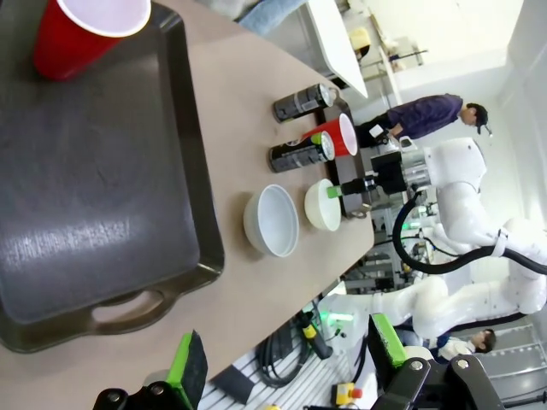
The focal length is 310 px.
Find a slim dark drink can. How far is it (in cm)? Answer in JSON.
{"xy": [316, 149], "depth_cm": 51.4}
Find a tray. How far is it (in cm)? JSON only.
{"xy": [108, 219], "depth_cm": 28.3}
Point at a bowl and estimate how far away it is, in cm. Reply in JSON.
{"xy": [270, 217], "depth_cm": 51.7}
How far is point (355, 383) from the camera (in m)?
0.991
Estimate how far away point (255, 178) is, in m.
0.526
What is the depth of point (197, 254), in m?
0.382
